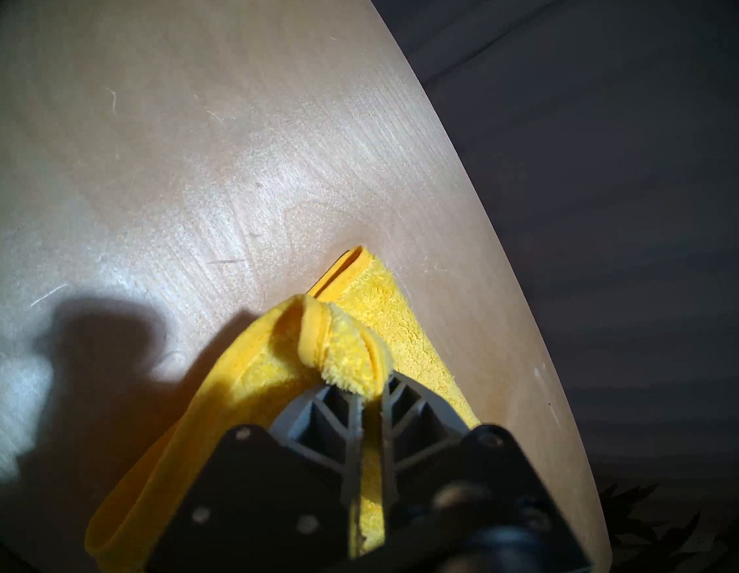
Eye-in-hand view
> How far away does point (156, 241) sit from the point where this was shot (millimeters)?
Approx. 122 millimeters
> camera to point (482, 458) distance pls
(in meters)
Approx. 0.068 meters
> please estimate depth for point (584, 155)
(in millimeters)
Approx. 660 millimeters
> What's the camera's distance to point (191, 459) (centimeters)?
Approx. 10.0 centimeters
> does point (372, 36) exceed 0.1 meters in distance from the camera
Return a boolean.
True
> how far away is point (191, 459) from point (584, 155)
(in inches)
Approx. 34.1 inches
